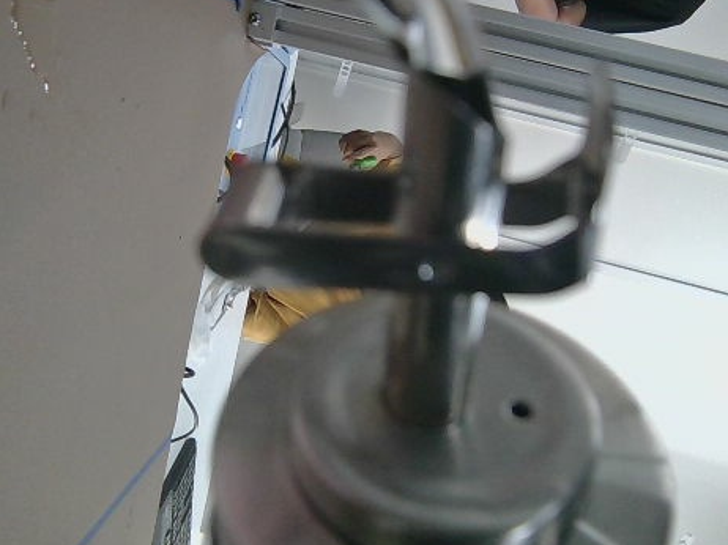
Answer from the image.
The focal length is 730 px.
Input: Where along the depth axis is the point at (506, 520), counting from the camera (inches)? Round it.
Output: 5 in
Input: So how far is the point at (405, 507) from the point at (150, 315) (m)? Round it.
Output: 0.44 m
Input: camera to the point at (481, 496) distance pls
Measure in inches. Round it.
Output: 5 in
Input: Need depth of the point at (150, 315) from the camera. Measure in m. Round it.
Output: 0.53 m
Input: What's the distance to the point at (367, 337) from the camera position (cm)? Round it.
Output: 16 cm
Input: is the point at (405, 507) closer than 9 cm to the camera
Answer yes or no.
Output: no
